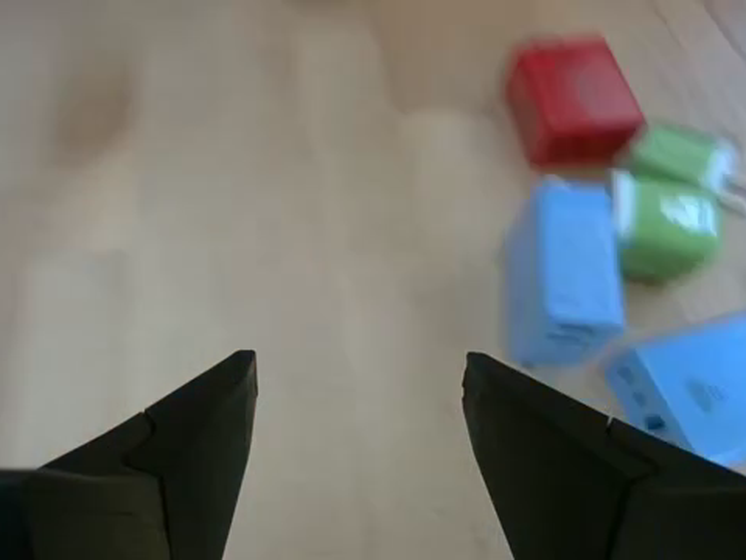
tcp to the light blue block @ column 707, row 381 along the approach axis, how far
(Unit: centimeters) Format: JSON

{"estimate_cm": 5.2}

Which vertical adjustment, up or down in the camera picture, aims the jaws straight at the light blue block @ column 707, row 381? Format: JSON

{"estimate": "down"}

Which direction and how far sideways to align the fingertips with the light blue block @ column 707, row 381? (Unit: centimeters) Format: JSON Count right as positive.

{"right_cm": 12.4}

